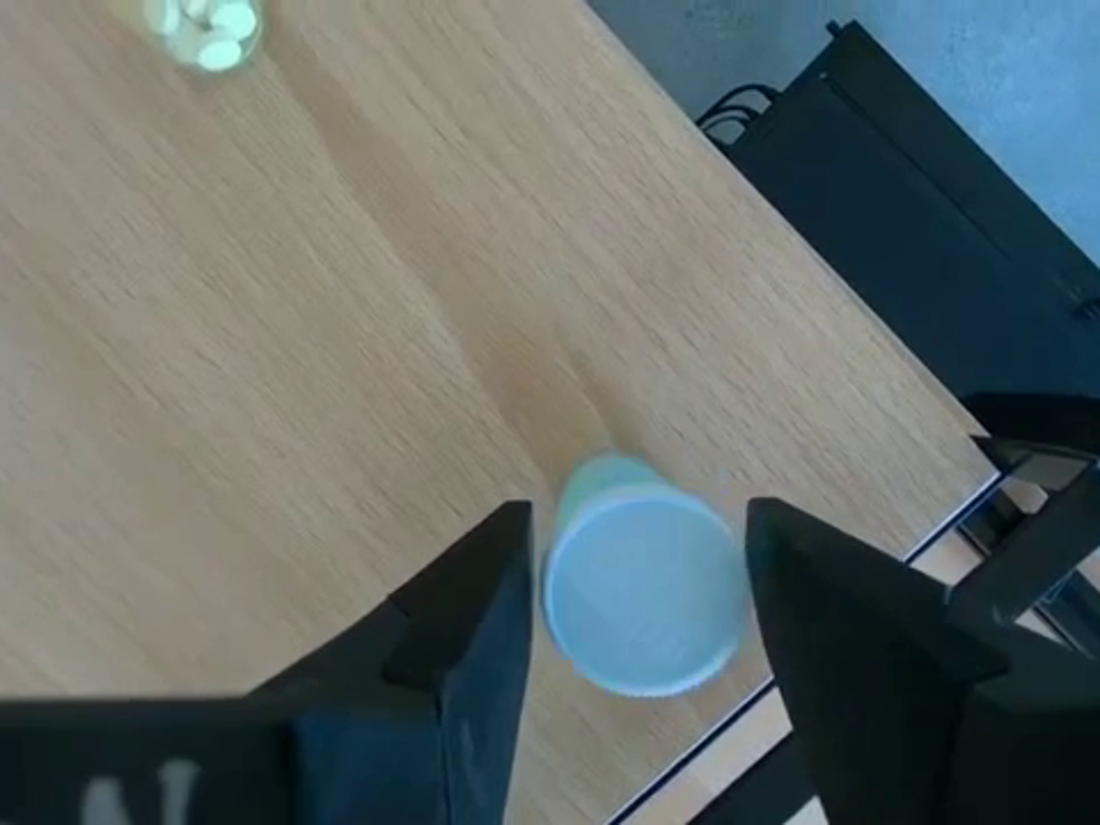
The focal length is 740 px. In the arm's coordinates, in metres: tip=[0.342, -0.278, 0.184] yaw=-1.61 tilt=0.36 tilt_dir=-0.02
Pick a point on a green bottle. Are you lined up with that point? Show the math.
Green bottle: pixel (635, 594)
Where the gripper would land: (640, 530)
Error right in the image ≈ -0.002 m
Error up in the image ≈ -0.008 m
Image right, in the arm's axes = (cos(yaw), sin(yaw)) = (cos(-1.61), sin(-1.61)) = (-0.039, -0.999)
Image up, in the arm's axes = (-sin(yaw), cos(yaw)) = (0.999, -0.039)
Move = error right × image right + error up × image up = -0.002 × (-0.039, -0.999) + (-0.008) × (0.999, -0.039) = (-0.008, 0.002) m
New position = tip + move = (0.342, -0.278) + (-0.008, 0.002) = (0.334, -0.276) m
Distance to move = √((-0.008)² + 0.002²) = 0.008 m
Lined up (within 0.02 m)? 0.008 < 0.02, so yes
